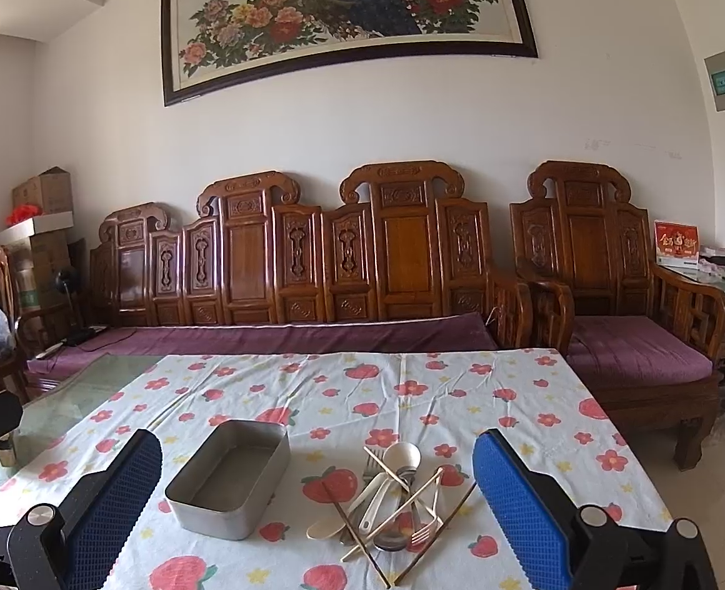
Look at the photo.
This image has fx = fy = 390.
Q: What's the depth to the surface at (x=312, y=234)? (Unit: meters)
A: Looks like 1.641 meters.
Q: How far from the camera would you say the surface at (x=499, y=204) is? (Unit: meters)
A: The camera is 1.565 meters from the surface at (x=499, y=204).
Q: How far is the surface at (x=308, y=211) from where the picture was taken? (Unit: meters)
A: The depth is 1.642 meters.
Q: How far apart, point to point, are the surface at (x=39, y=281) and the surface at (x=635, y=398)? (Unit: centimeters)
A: Looks like 266.2 centimeters.
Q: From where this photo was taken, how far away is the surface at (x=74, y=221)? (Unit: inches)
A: It's roughly 73.9 inches from the lens.
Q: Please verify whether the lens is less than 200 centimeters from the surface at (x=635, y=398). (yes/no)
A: yes
